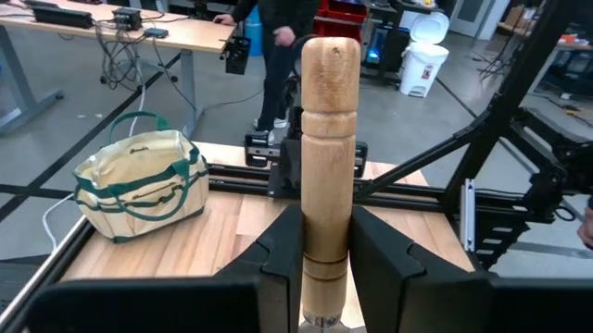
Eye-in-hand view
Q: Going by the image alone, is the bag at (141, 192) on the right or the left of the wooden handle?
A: Left
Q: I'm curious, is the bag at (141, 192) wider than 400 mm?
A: No
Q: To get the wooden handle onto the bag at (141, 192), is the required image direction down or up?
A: Down
